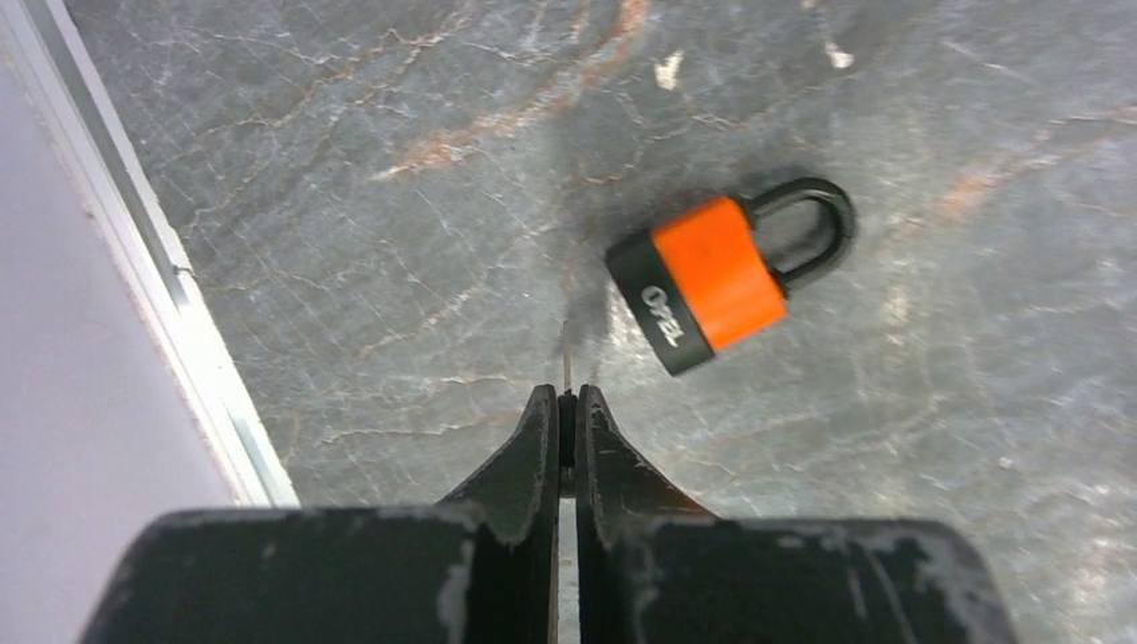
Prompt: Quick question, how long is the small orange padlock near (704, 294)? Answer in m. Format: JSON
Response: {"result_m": 0.073}

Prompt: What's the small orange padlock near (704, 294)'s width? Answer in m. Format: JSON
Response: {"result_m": 0.042}

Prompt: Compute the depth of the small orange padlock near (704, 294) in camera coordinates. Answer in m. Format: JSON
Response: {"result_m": 0.173}

